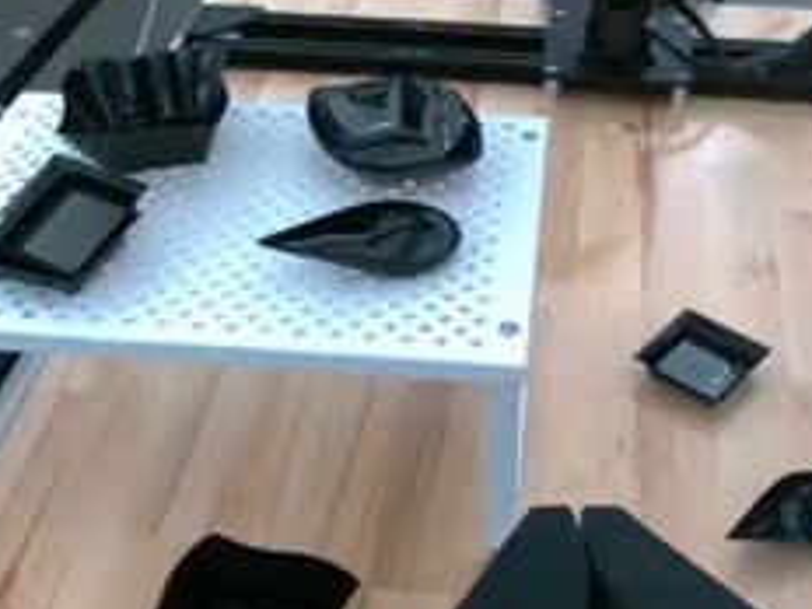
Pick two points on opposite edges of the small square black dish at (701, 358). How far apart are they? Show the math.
Real size ≈ 5.8 cm
Opposite edges: (655, 334), (739, 376)
Size in pixels = √((739 − 655)² + (376 − 334)²) = 94 px
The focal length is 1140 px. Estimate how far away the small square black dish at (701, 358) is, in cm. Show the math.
Depth = focal length × real size ÷ size in pixels = 1140 × 5.8 ÷ 94 = 70.3 cm
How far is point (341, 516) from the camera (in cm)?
60.7
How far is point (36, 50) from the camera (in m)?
2.73
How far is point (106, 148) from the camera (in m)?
0.59
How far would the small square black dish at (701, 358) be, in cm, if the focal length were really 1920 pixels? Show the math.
Depth = focal length × real size ÷ size in pixels = 1920 × 5.8 ÷ 94 = 118.5 cm
